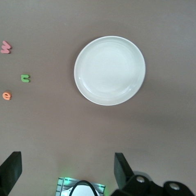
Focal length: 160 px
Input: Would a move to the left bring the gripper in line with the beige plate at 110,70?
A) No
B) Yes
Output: A)
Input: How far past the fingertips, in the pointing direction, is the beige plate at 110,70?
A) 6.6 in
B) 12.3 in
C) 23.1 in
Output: B)
